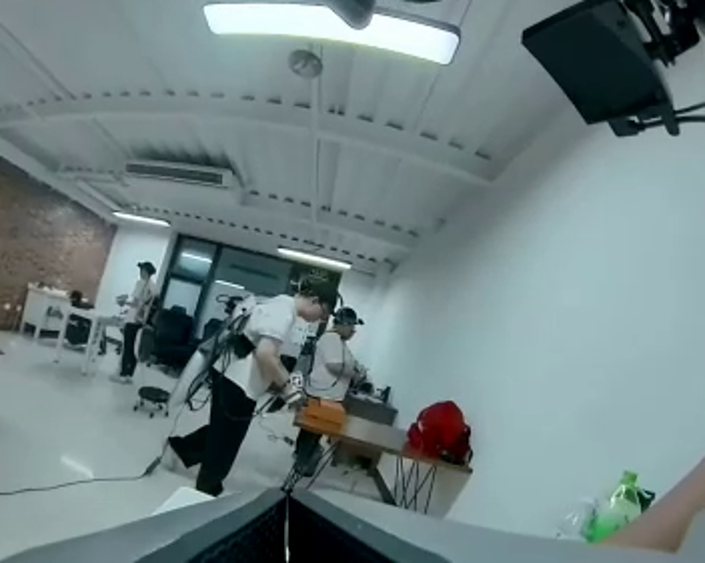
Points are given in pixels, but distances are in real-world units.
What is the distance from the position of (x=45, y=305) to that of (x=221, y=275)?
290.4 centimetres

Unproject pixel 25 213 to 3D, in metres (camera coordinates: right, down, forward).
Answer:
(-4.570, -1.300, 2.884)

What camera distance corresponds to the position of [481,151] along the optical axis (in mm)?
2421

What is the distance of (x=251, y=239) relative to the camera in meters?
4.387

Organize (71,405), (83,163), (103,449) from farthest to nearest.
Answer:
(83,163) > (71,405) > (103,449)

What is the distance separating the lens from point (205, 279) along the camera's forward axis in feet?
13.569

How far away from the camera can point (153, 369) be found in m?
3.721

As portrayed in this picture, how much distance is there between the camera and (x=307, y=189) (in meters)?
3.684

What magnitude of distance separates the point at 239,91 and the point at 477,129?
5.981 feet

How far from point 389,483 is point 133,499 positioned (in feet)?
6.552

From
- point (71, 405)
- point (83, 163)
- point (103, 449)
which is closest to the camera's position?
point (103, 449)

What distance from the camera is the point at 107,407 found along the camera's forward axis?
199.9 cm

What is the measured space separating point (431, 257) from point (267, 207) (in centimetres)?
218.8

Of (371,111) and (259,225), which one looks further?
(259,225)

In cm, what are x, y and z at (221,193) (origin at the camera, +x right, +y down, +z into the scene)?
(-153.9, -112.6, 348.1)

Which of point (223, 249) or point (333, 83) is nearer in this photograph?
point (333, 83)

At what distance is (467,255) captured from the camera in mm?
2554

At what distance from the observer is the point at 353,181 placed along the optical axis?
3323 mm

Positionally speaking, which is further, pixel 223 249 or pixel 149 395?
pixel 223 249

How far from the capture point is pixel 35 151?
9.362 ft

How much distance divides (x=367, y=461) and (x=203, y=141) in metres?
3.801

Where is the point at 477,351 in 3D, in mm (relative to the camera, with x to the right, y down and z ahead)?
(797, 414, 1874)

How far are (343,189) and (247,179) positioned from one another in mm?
1208
